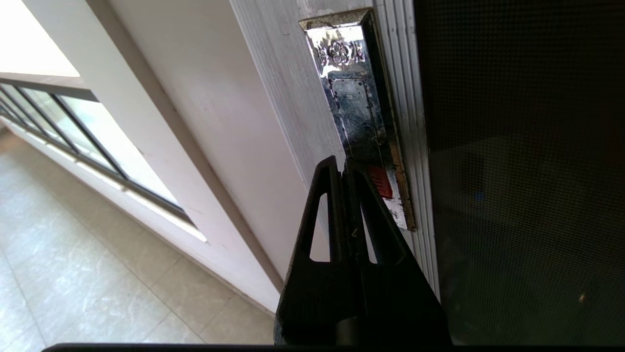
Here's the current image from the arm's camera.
Operator: Which is the more distant of point [167, 43] and point [34, 332]?
Robot: Point [34, 332]
Operator: Between point [34, 332] and point [167, 43], what's the distance? No need to be exact. Say it as you would aloud.
Robot: Two hundred fifteen centimetres
Operator: For the log: distance between point [213, 257] and point [241, 136]? No need to be exact. Say it as you would aloud.
Robot: One hundred fourteen centimetres
Operator: Distance, point [49, 216] to point [123, 217]? No need to be exact. Say it as you would aloud.
Robot: Eighty-four centimetres
